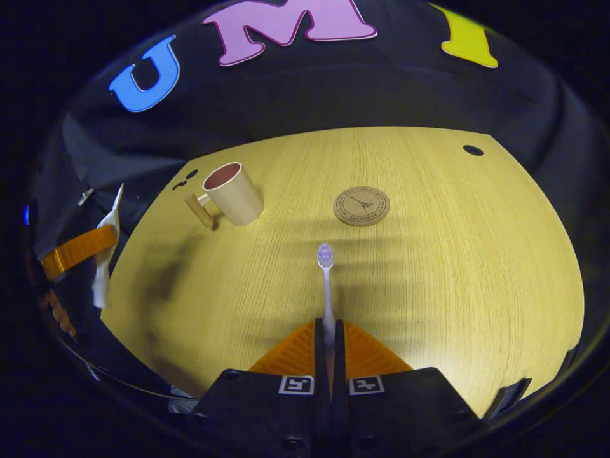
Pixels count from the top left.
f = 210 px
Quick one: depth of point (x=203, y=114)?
~46.7 centimetres
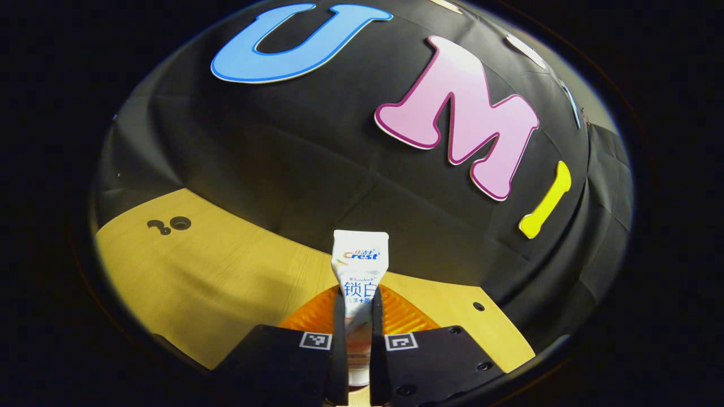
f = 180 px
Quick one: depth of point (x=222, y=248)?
~26.4 centimetres
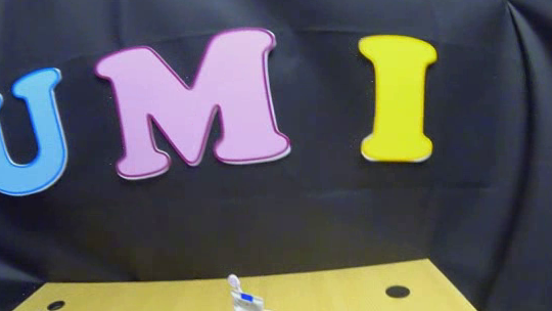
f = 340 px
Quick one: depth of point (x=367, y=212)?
~70.0 centimetres
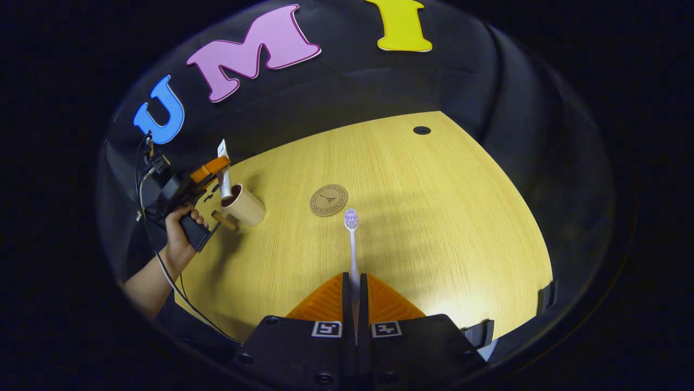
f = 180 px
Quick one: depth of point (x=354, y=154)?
~47.7 centimetres
